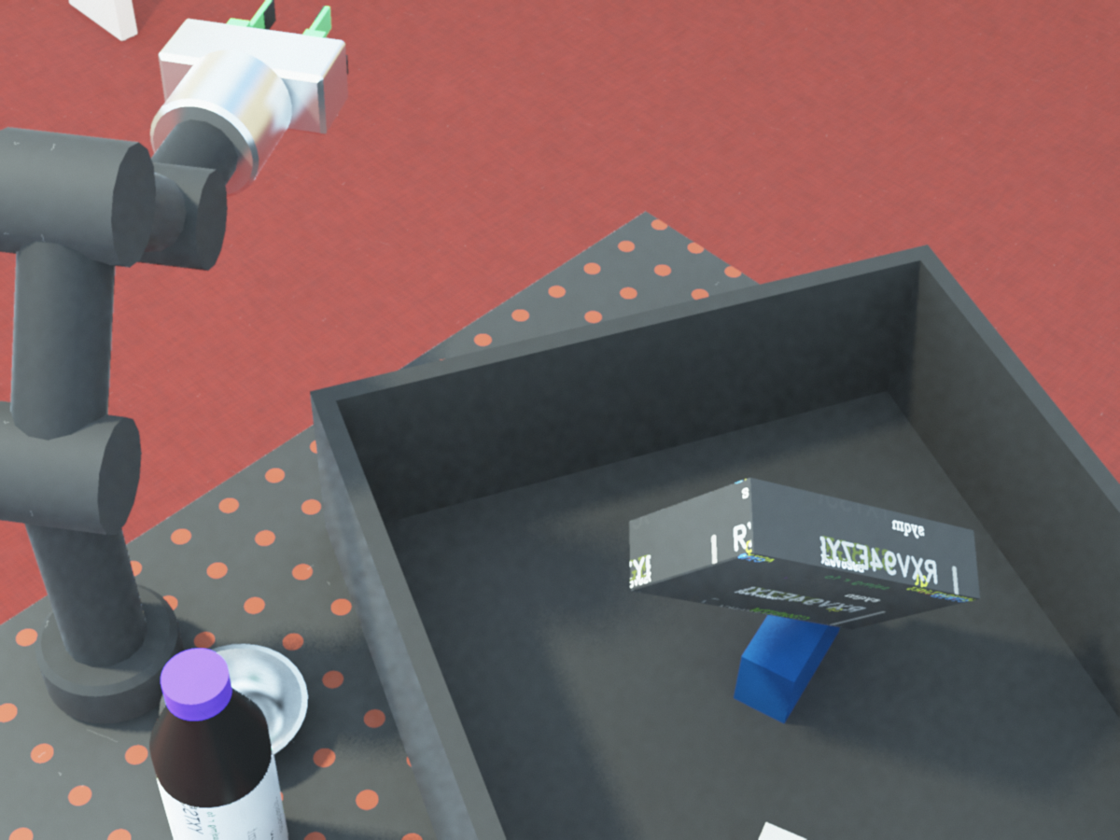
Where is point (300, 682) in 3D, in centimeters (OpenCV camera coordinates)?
(-14.4, 14.6, 89.7)

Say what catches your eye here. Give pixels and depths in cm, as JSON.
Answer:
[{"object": "bottle", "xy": [214, 755], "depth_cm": 73.7}, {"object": "block", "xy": [781, 664], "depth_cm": 88.9}]

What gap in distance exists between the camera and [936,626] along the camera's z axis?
3.152 ft

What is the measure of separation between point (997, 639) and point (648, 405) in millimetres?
253

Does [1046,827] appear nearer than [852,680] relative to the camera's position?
Yes

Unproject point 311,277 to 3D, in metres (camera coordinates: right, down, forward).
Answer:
(-0.395, -0.226, 2.565)

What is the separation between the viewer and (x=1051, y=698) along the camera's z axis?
92.8cm

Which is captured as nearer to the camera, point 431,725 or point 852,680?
point 431,725

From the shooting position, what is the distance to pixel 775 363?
3.380ft

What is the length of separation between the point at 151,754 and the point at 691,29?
2.535 m

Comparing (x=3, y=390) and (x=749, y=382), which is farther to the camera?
(x=3, y=390)

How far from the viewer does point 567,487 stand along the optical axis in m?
1.027

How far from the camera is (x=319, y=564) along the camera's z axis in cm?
98.2

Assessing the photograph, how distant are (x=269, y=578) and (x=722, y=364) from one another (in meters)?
0.309

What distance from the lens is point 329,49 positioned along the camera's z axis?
1.061 m

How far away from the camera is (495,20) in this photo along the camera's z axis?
308.2cm

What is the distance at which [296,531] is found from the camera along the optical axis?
0.999 meters

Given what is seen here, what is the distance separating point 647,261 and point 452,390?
0.291m
